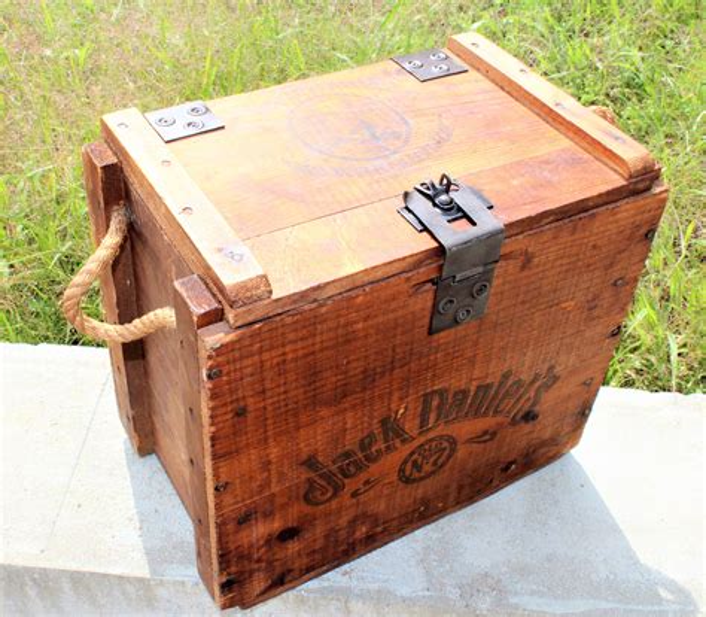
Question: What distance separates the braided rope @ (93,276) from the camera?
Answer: The distance between the lens and the braided rope @ (93,276) is 117.4 cm.

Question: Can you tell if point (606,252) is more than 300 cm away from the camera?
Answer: no

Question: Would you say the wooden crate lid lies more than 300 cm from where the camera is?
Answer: no

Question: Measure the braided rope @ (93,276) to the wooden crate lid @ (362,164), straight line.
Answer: The actual distance between the braided rope @ (93,276) and the wooden crate lid @ (362,164) is close to 23.5 cm.

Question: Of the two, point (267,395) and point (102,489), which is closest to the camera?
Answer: Looking at point (267,395) and point (102,489), what sits nearer the lens is point (267,395).

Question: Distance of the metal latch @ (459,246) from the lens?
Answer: The metal latch @ (459,246) sits 109.3 cm from the camera.

